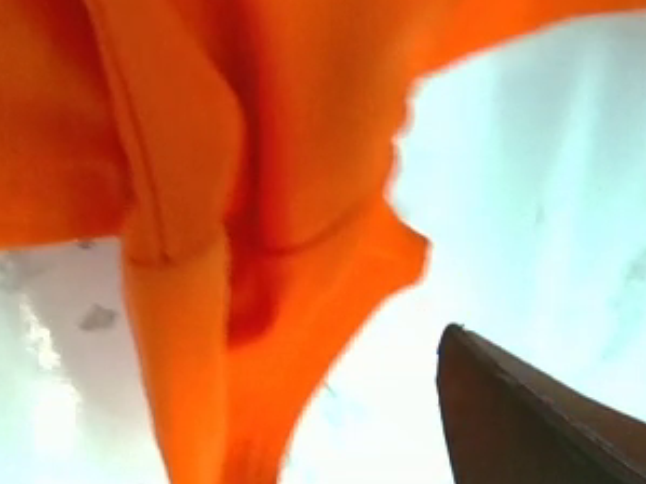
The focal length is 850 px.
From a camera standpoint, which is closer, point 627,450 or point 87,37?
point 627,450

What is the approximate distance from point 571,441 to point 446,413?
49mm

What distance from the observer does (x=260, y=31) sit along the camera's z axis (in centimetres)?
19.1

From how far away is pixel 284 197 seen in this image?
0.212 metres

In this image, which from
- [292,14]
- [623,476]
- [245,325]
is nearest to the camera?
[623,476]

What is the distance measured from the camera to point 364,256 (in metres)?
0.252

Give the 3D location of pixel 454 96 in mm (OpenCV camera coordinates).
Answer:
(42, -48, 285)

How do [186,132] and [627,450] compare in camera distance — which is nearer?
[627,450]

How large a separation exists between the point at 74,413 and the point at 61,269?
46mm

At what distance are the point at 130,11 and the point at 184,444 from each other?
0.095 metres

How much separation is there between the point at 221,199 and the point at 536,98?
0.529 feet

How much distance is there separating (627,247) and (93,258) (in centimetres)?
22.1

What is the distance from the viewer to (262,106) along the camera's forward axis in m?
0.199

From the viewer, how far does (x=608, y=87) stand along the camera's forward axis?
1.058 ft

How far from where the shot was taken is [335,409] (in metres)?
0.298

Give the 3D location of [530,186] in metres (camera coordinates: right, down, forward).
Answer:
(0.073, -0.020, 0.316)

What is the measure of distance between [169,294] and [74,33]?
0.057m

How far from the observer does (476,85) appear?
0.948 ft

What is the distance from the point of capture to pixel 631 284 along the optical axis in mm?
364

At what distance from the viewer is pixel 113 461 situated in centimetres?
25.5

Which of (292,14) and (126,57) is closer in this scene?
(126,57)

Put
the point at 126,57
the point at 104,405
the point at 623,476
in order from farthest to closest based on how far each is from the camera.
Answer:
1. the point at 104,405
2. the point at 126,57
3. the point at 623,476

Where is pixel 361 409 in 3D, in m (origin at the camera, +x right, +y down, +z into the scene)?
(0.013, 0.059, 0.304)
